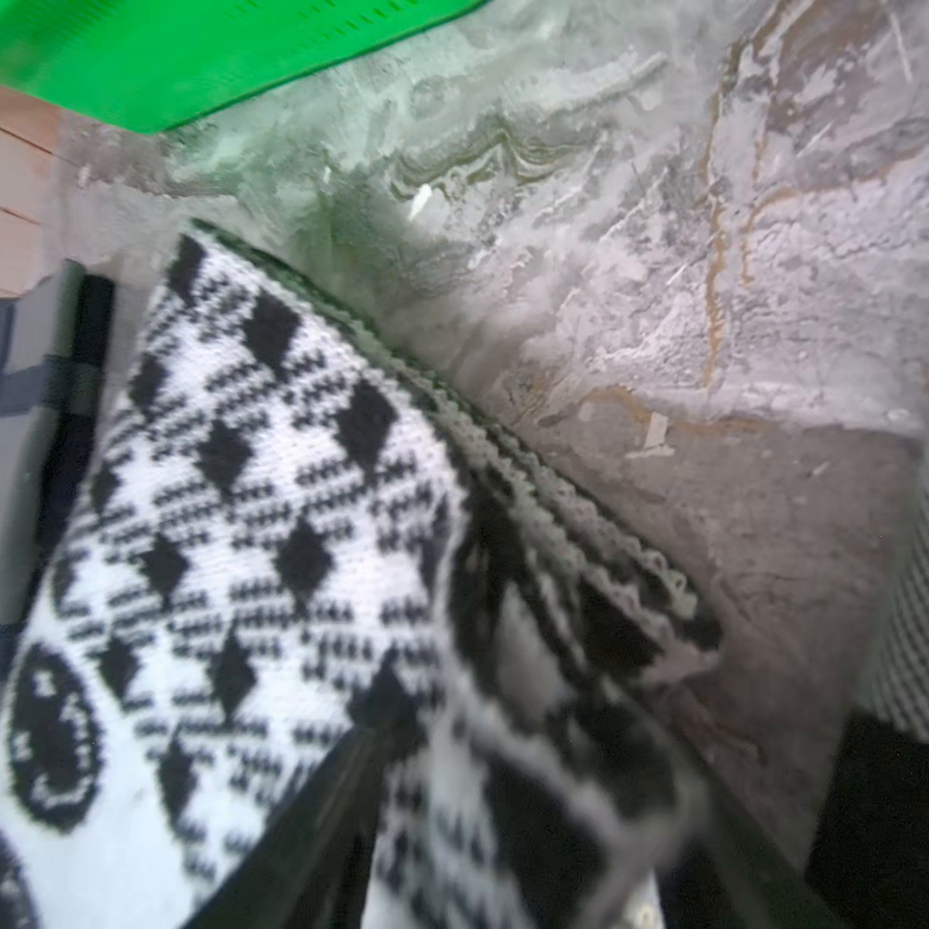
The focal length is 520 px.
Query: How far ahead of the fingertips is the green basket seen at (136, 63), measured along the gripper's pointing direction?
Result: 21.7 cm.
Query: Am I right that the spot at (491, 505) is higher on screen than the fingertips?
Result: Yes.
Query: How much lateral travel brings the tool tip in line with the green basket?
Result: Left 17.4 cm.
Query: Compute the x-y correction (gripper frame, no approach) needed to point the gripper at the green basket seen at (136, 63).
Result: Left 17.4 cm / up 13.2 cm.
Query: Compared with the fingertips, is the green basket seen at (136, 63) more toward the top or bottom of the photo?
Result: Top.
